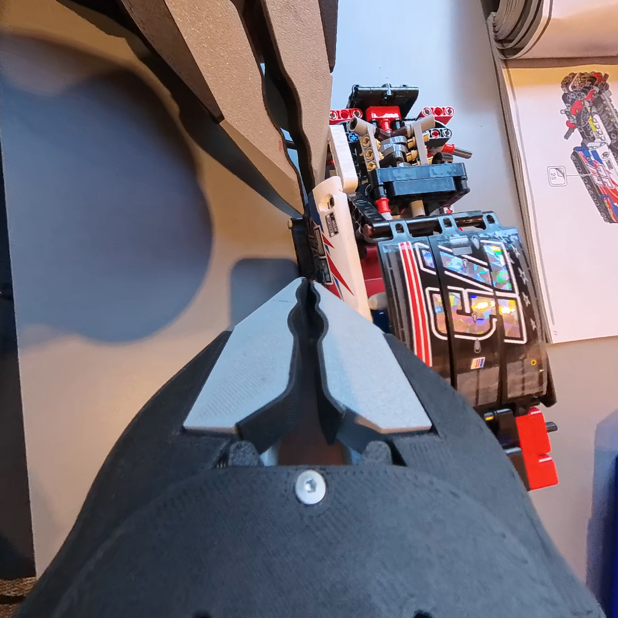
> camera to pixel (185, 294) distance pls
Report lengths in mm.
Pixel (185, 294) appears at a camera distance of 168 millimeters.
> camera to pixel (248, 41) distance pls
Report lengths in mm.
Pixel (248, 41) appears at a camera distance of 110 millimeters.
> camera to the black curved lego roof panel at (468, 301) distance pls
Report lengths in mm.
The black curved lego roof panel at (468, 301) appears at a camera distance of 115 millimeters.
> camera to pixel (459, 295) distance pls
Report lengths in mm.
Pixel (459, 295) appears at a camera distance of 115 millimeters.
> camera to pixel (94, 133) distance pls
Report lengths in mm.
Pixel (94, 133) appears at a camera distance of 172 millimeters.
